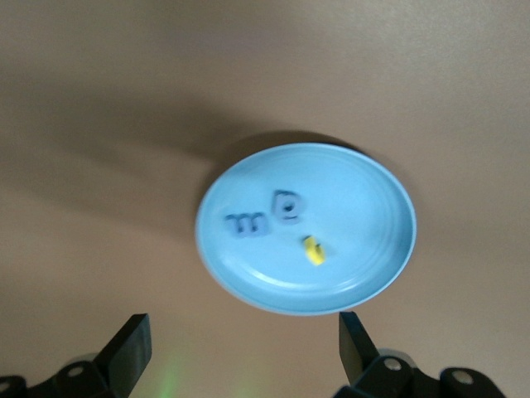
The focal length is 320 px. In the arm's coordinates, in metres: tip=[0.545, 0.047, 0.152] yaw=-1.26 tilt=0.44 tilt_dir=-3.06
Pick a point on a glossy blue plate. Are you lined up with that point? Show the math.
Glossy blue plate: pixel (293, 192)
Where the gripper would land: (269, 183)
Gap right in the picture ≈ 0.021 m
Gap up in the picture ≈ -0.009 m
Picture right, in the arm's axes = (cos(yaw), sin(yaw)) = (cos(-1.26), sin(-1.26)) = (0.306, -0.952)
Picture up, in the arm's axes = (-sin(yaw), cos(yaw)) = (0.952, 0.306)
Move = gap right × picture right + gap up × picture up = 0.021 × (0.306, -0.952) + (-0.009) × (0.952, 0.306) = (-0.002, -0.023) m
Goal = tip + move = (0.545, 0.047) + (-0.002, -0.023) = (0.543, 0.024) m
Length of the move = √((-0.002)² + (-0.023)²) = 0.023 m
Lined up (within 0.02 m)? 0.023 ≥ 0.02, so no
